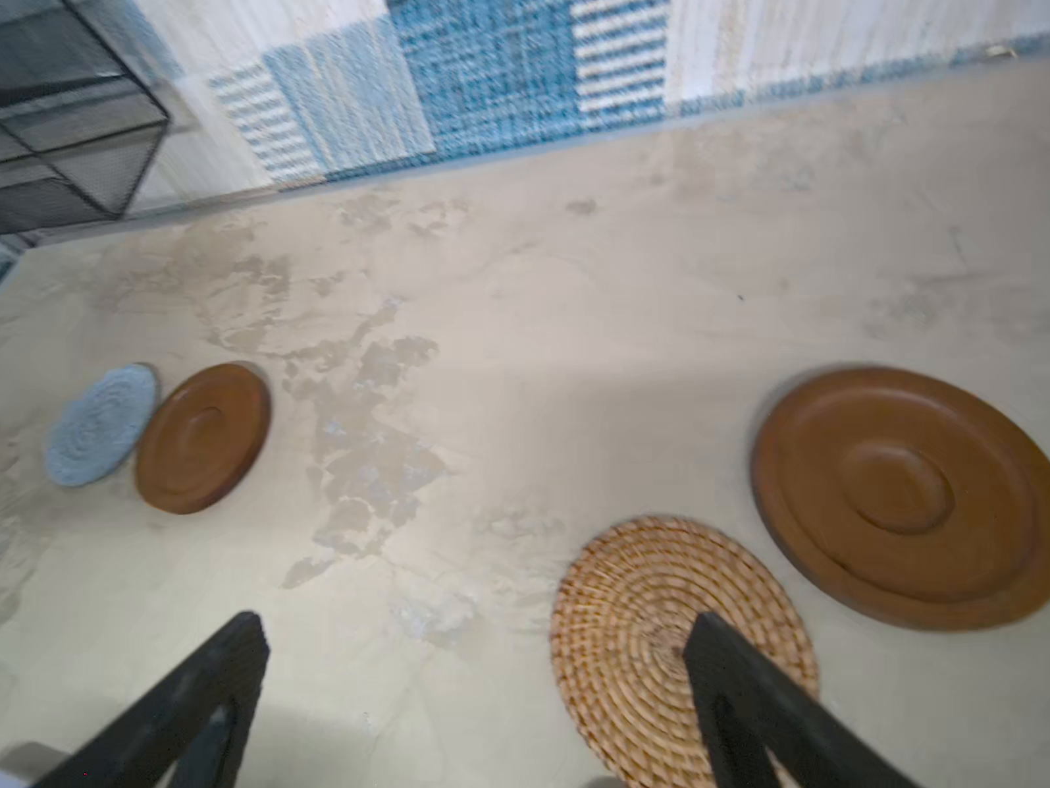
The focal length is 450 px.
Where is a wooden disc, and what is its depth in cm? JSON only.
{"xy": [911, 498], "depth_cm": 19.5}
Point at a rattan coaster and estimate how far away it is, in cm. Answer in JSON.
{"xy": [661, 569], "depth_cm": 21.2}
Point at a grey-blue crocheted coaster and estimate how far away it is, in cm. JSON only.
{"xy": [103, 421], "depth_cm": 37.5}
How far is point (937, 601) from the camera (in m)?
0.18
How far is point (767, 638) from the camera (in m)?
0.19
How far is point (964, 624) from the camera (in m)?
0.17
